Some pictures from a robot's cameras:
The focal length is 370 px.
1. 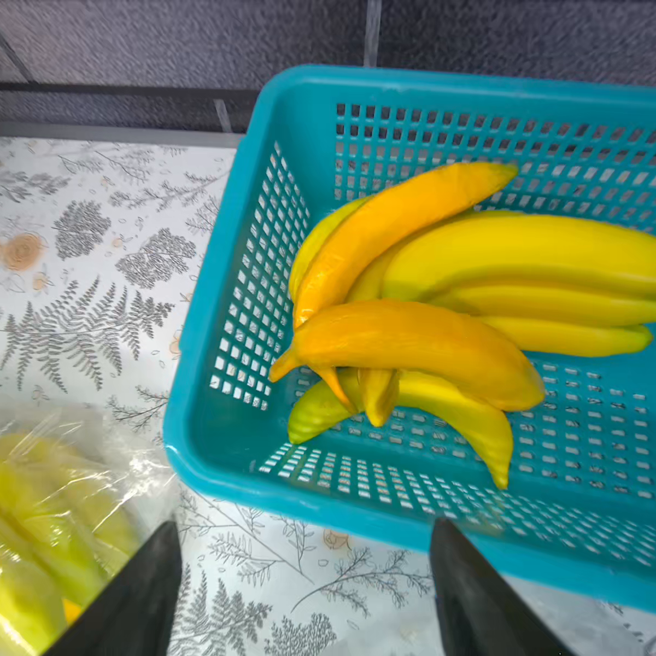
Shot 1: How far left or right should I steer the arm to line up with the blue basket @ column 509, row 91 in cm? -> right 13.1
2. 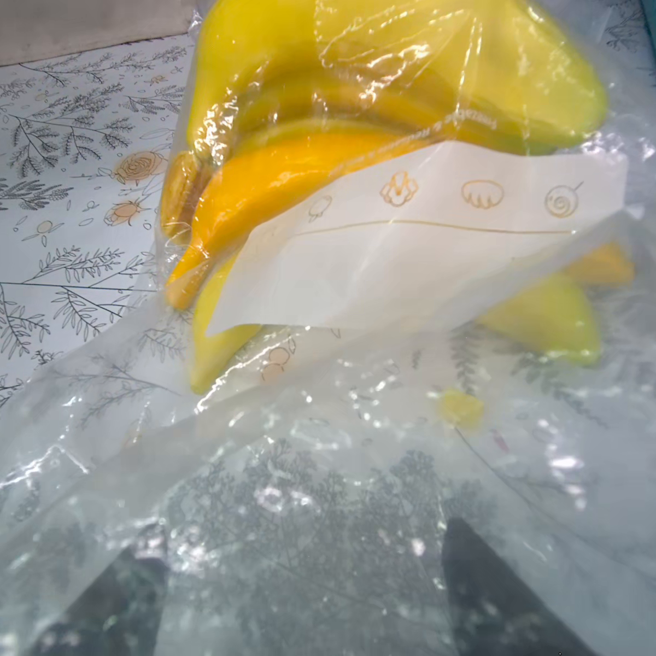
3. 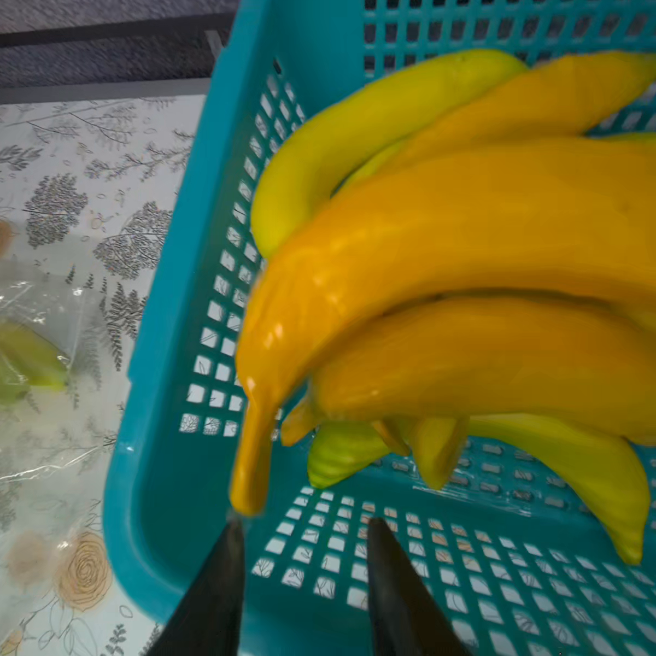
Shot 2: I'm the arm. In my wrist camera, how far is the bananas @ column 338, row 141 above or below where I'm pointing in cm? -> up 8.5
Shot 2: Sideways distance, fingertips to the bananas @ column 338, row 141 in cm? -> right 1.5
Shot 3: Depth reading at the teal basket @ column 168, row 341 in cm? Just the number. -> 13.0
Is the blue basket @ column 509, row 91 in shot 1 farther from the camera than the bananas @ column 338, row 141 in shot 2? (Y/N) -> Y
